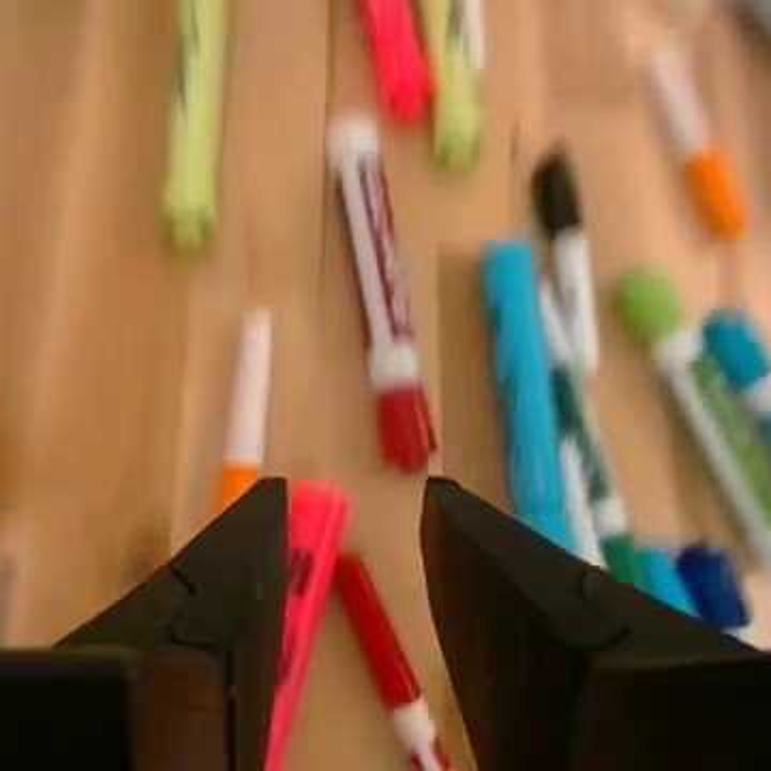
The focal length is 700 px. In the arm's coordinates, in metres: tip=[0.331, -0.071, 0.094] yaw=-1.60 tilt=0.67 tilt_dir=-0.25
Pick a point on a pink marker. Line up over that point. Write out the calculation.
Pink marker: at (309, 575)
Spot straight below the gripper: (269, 560)
Gap right in the image ≈ 0.010 m
Gap up in the image ≈ -0.005 m
Image right, in the arm's axes = (cos(yaw), sin(yaw)) = (cos(-1.60), sin(-1.60)) = (-0.029, -1.000)
Image up, in the arm's axes = (-sin(yaw), cos(yaw)) = (1.000, -0.029)
Move = gap right × image right + gap up × image up = 0.010 × (-0.029, -1.000) + (-0.005) × (1.000, -0.029) = (-0.005, -0.010) m
Goal = tip + move = (0.331, -0.071) + (-0.005, -0.010) = (0.326, -0.081) m
Length of the move = √((-0.005)² + (-0.010)²) = 0.011 m
Already lined up (within 0.02 m)? 0.011 < 0.02, so yes
